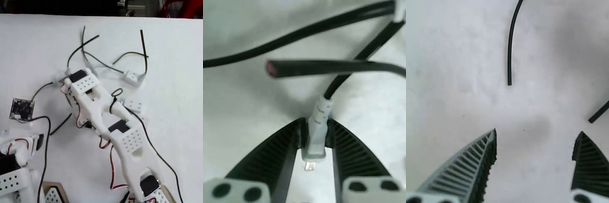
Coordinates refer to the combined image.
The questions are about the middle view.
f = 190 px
Input: is the point at (345, 165) further away than 6.1 cm from cam
Answer in JSON.
Output: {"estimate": true}
Input: Check whether the point at (341, 16) lies at a greater depth than the grey two-prong plug located at (315, 146). Answer in JSON.
Output: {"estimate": false}
Input: How far does the point at (376, 76) lie from the point of view of this shot? Give it in cm. Answer in JSON.
Output: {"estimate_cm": 10.0}
Input: depth from camera for the point at (231, 185)
Give it in cm. Answer in JSON.
Output: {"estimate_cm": 7.5}
Input: Depth to the point at (355, 164), please. Give it in cm. Answer in JSON.
Output: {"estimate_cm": 8.9}
Input: From where this photo was taken, how far away is the point at (295, 176)? Give it in cm. Answer in JSON.
Output: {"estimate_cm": 19.2}
Input: What distance is the point at (392, 152) from the camera at? Give it in cm. Answer in JSON.
Output: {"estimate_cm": 14.8}
